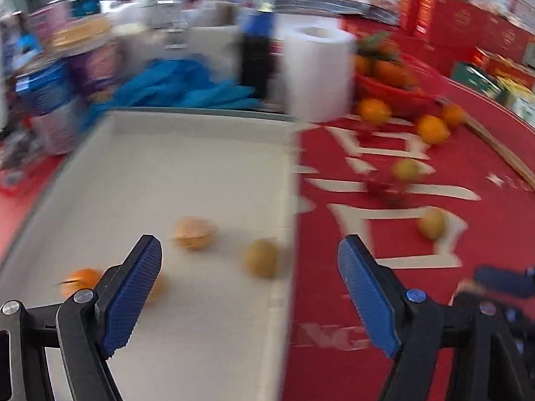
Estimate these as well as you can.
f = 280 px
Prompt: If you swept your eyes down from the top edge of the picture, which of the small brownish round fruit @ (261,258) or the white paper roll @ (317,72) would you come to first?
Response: the white paper roll

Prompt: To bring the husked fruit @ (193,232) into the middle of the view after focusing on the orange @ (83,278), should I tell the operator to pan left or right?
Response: right

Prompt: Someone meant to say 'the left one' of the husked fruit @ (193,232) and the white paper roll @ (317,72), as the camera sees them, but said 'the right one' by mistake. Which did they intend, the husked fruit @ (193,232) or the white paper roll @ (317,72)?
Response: the husked fruit

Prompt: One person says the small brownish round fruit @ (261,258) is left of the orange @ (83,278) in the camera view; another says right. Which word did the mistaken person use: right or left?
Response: left

